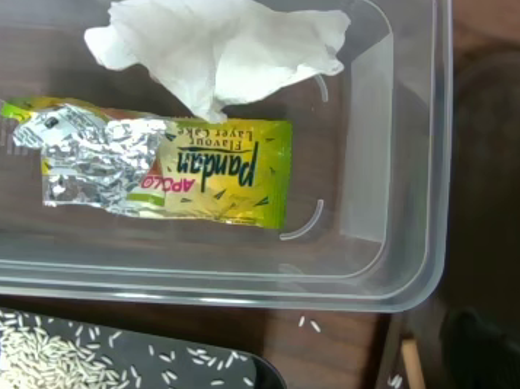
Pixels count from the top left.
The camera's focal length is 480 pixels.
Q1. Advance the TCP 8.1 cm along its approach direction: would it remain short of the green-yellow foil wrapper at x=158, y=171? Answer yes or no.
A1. yes

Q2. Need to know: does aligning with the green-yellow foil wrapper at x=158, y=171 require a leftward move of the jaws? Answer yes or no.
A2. yes

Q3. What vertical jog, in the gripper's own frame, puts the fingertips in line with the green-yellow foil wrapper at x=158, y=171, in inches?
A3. 1.4 in down

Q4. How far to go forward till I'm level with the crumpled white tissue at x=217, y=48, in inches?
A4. approximately 5.4 in

